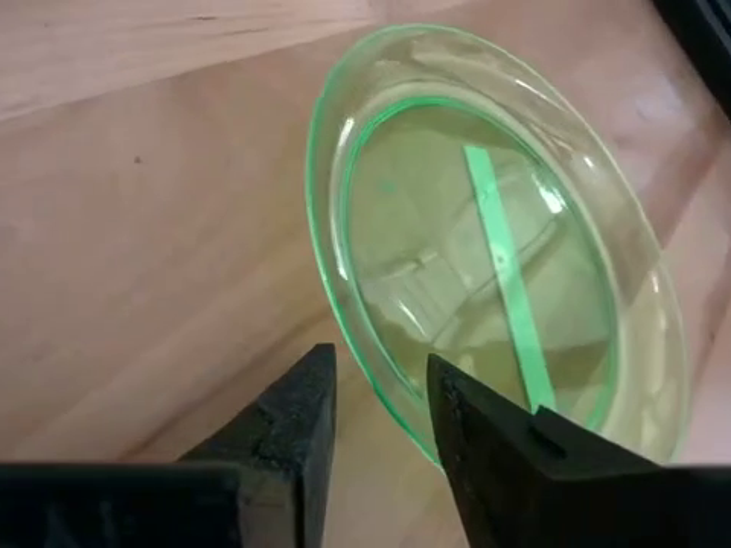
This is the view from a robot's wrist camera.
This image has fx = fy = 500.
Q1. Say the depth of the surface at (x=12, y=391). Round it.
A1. approximately 7 cm

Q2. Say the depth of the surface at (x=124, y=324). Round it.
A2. approximately 9 cm

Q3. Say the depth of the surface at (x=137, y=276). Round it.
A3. approximately 9 cm

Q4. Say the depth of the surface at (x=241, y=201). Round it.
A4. approximately 11 cm

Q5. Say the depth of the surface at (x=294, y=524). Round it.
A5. approximately 6 cm

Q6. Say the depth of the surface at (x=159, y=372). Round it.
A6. approximately 9 cm

